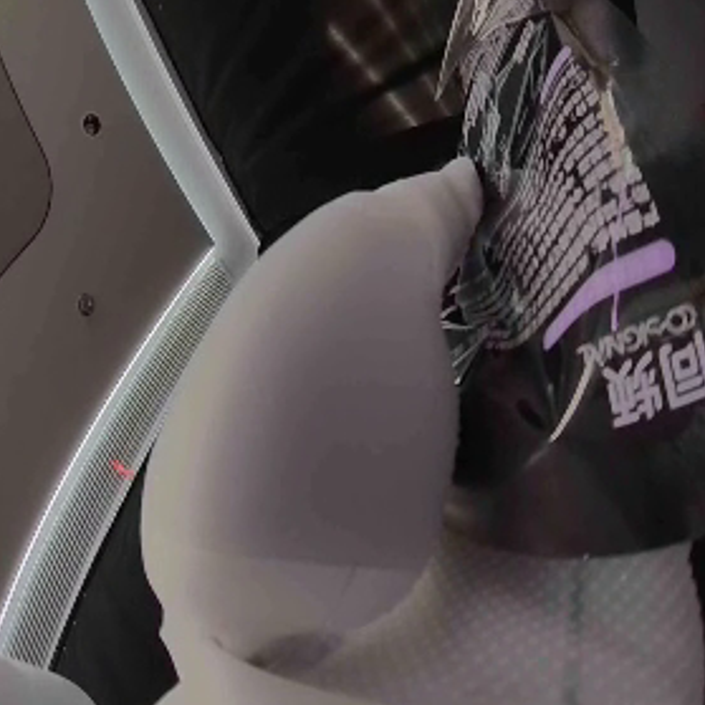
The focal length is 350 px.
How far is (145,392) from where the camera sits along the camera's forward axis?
3.964 ft

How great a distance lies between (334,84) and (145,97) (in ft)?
2.574

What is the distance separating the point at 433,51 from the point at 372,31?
0.207 meters

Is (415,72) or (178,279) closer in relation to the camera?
(415,72)

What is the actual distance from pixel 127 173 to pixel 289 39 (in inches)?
29.36

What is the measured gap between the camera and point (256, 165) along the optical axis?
137.7cm

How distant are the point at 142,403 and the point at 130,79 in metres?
0.999

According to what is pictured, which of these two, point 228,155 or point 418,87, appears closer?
point 418,87

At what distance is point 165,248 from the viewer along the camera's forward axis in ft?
4.159

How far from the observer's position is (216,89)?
1163 mm

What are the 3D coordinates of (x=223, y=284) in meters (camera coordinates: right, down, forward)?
(-0.589, -0.230, 1.488)

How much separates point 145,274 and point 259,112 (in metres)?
0.689

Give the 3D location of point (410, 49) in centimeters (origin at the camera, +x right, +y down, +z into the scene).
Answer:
(17.3, -75.8, 87.5)

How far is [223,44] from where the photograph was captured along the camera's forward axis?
102.1 centimetres

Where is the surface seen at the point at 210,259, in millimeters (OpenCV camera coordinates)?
(-637, -311, 1435)

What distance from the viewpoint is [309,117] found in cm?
115.1

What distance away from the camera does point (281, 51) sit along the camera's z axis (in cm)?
99.8

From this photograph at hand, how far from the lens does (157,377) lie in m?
1.247

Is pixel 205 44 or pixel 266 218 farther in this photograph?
pixel 266 218

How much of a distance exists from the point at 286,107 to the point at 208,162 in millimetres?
453

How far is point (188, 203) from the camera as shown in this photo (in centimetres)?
131.7
